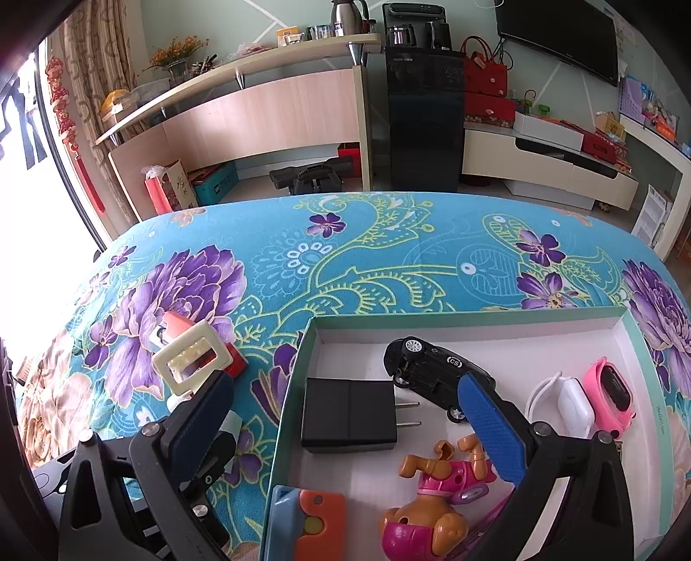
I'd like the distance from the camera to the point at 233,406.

17.1 cm

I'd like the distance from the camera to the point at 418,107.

85.9 cm

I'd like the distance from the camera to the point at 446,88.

76.1 cm

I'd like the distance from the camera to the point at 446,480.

10.0 cm

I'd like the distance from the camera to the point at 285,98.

101.5 cm

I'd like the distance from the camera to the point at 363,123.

73.0 cm

